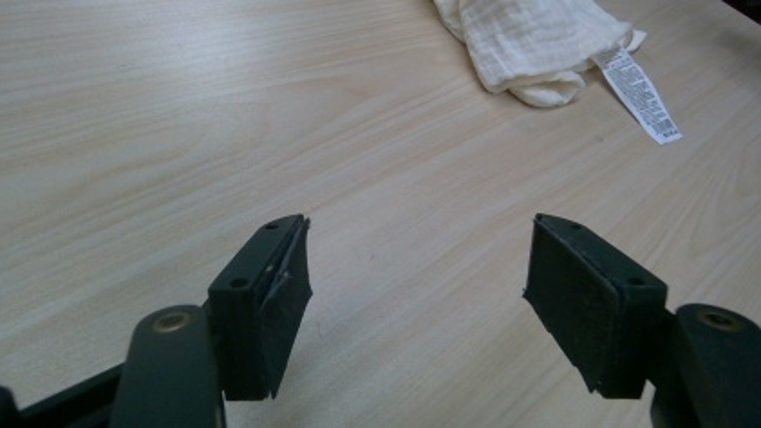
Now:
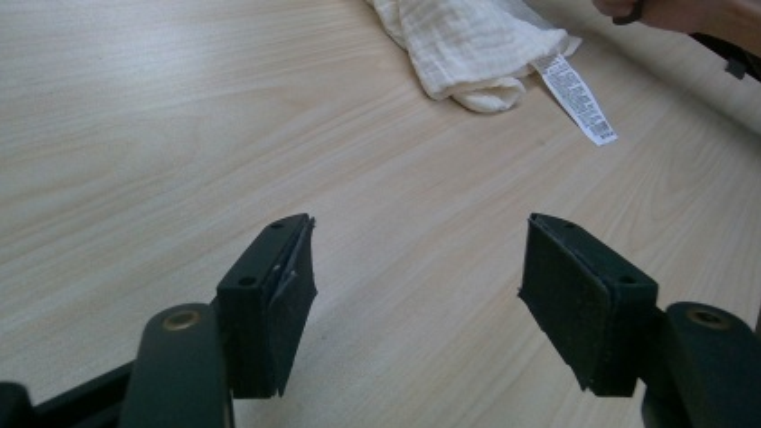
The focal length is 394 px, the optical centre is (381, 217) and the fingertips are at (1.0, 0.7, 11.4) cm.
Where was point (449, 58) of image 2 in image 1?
[508, 51]
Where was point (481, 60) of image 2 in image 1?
[541, 53]
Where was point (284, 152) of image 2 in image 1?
[345, 140]
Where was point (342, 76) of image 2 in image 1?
[401, 67]
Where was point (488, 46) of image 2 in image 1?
[549, 38]
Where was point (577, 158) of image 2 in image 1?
[638, 156]
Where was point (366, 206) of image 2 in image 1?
[421, 195]
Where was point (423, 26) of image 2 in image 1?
[484, 18]
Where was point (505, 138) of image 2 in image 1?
[562, 133]
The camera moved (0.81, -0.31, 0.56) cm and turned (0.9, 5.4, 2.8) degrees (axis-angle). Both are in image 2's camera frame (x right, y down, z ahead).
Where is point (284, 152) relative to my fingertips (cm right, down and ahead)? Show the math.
Same point in image 1: (345, 140)
Lens distortion: small
With the camera's turn undone = (345, 140) rotated by (-0.9, -5.4, -2.8) degrees = (304, 148)
Parallax in x = 304 - 284 = 20 px
Pixels from centre = 304 - 381 = -77 px
Depth = (focal length * move right - pixels from centre * move ahead) / parallax = (394 * 0.81 - (-77) * 0.56) / 20 = (319.14 - (-43.12)) / 20 = 362.26 / 20 = 18.1 cm
Right of the camera = (x - centre x) * depth / focal length = (284 - 381) * 18.1 / 394 = -4.5 cm
Down from the camera = (y - centre y) * depth / focal length = (152 - 217) * 18.1 / 394 = -3.0 cm
From the fingertips = (right, down, depth) - fingertips = (-4.5, -3.0, 18.1) - (1.0, 0.7, 11.4) = (-5.5, -3.7, 6.7) cm
If I closed now, would that point be between the fingertips? no
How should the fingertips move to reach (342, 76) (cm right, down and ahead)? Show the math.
Same point in image 1: (401, 67)
Lens distortion: small
With the camera's turn undone = (401, 67) rotated by (-0.9, -5.4, -2.8) degrees = (357, 74)
Parallax in x = 357 - 342 = 15 px
Pixels from centre = 357 - 381 = -24 px
Depth = (focal length * move right - pixels from centre * move ahead) / parallax = (394 * 0.81 - (-24) * 0.56) / 15 = (319.14 - (-13.44)) / 15 = 332.58 / 15 = 22.2 cm
Right of the camera = (x - centre x) * depth / focal length = (342 - 381) * 22.2 / 394 = -2.2 cm
Down from the camera = (y - centre y) * depth / focal length = (76 - 217) * 22.2 / 394 = -7.9 cm
From the fingertips = (right, down, depth) - fingertips = (-2.2, -7.9, 22.2) - (1.0, 0.7, 11.4) = (-3.2, -8.6, 10.8) cm
If I closed now, would that point be between the fingertips? no
